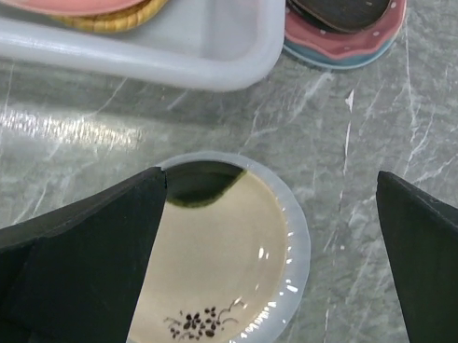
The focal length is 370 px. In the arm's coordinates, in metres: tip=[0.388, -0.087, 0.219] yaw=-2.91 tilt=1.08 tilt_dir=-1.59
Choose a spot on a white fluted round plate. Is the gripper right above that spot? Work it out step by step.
White fluted round plate: pixel (167, 327)
Spot straight below the gripper: (196, 181)
Gap right in the picture ≈ -0.014 m
Gap up in the picture ≈ -0.114 m
Picture right, in the arm's axes = (cos(yaw), sin(yaw)) = (cos(-2.91), sin(-2.91)) = (-0.973, -0.230)
Picture up, in the arm's axes = (-sin(yaw), cos(yaw)) = (0.230, -0.973)
Move = gap right × picture right + gap up × picture up = -0.014 × (-0.973, -0.230) + (-0.114) × (0.230, -0.973) = (-0.013, 0.114) m
Target = tip + move = (0.388, -0.087) + (-0.013, 0.114) = (0.375, 0.027) m
Length of the move = √((-0.013)² + 0.114²) = 0.115 m
Lined up (within 0.02 m)? 0.115 ≥ 0.02, so no
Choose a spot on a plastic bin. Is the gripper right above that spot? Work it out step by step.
Plastic bin: pixel (216, 36)
Spot straight below the gripper: (196, 181)
Gap right in the picture ≈ 0.016 m
Gap up in the picture ≈ 0.133 m
Picture right, in the arm's axes = (cos(yaw), sin(yaw)) = (cos(-2.91), sin(-2.91)) = (-0.973, -0.230)
Picture up, in the arm's axes = (-sin(yaw), cos(yaw)) = (0.230, -0.973)
Move = gap right × picture right + gap up × picture up = 0.016 × (-0.973, -0.230) + 0.133 × (0.230, -0.973) = (0.015, -0.133) m
Target = tip + move = (0.388, -0.087) + (0.015, -0.133) = (0.403, -0.220) m
Length of the move = √(0.015² + (-0.133)²) = 0.134 m
Lined up (within 0.02 m)? 0.134 ≥ 0.02, so no
